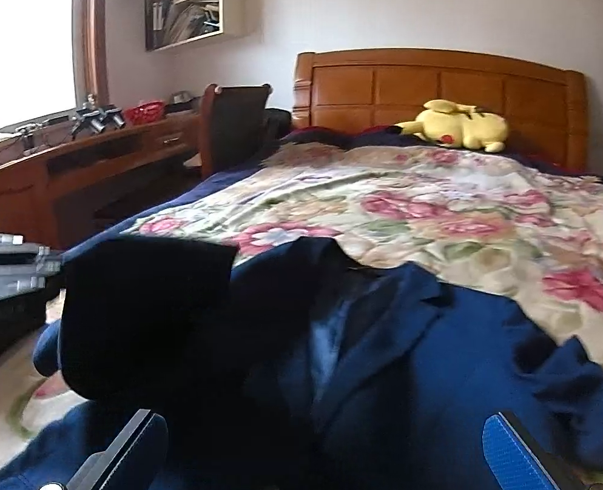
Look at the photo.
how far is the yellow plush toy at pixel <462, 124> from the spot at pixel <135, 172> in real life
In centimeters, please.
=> They're about 136.6 centimeters apart.
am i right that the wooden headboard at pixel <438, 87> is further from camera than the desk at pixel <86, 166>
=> Yep
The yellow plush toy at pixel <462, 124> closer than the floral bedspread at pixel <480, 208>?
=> Nope
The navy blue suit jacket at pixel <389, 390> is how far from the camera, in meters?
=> 0.297 meters or so.
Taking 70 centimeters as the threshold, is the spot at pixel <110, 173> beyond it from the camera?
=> Yep
